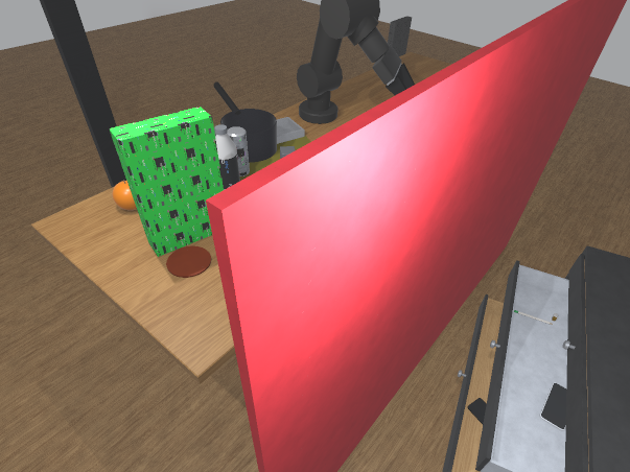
the pot at 252,123 z-depth = 5 ft
point 282,134 distance from lens = 5 ft
the box at 171,174 distance to camera = 3 ft
farther item, point 240,136 vs point 171,152 = point 240,136
lens-to-bottle at 227,157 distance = 4 ft
point 145,437 compared to point 578,343, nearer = point 578,343
range point 5,464 to the box at 171,174 = 4 ft
the bottle at 227,157–the pot at 252,123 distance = 1 ft
